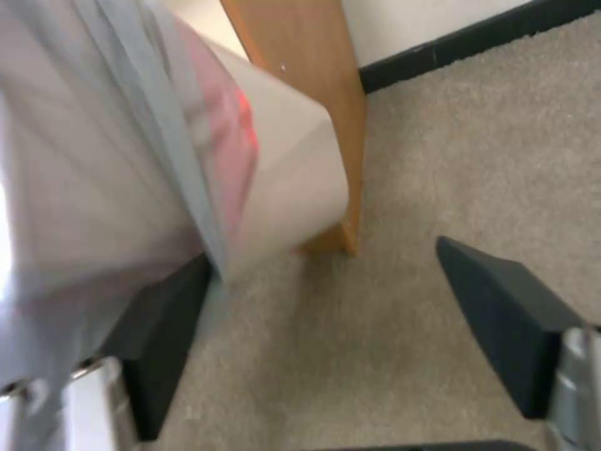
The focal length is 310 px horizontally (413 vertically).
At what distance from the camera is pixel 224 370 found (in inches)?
22.39

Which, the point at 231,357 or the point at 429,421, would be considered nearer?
the point at 429,421

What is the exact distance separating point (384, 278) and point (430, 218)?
0.357ft

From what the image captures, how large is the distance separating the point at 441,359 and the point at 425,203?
20.3 centimetres

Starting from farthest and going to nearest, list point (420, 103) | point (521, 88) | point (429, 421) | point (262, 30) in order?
point (420, 103) → point (521, 88) → point (429, 421) → point (262, 30)

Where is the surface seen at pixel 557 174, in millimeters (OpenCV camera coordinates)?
(382, -59, 452)

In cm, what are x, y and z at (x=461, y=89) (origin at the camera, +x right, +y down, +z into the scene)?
(31.4, -20.3, 59.7)

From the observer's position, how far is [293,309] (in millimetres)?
555

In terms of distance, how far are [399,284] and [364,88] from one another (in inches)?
14.87

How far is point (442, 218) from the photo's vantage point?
50.3 cm

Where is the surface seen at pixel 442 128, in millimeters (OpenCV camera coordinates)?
(268, -141, 580)

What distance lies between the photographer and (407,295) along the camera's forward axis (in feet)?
1.562

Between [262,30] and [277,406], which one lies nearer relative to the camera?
[262,30]

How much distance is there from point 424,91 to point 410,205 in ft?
0.712

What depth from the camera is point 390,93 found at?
680mm

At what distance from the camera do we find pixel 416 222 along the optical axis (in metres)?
0.522

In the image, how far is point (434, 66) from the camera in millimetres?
643

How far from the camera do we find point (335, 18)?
0.562 metres

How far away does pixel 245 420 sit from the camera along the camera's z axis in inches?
20.03

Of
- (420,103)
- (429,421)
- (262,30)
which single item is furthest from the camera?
(420,103)

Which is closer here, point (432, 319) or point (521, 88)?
point (432, 319)

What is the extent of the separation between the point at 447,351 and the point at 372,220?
21.2cm

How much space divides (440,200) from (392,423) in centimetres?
28.2
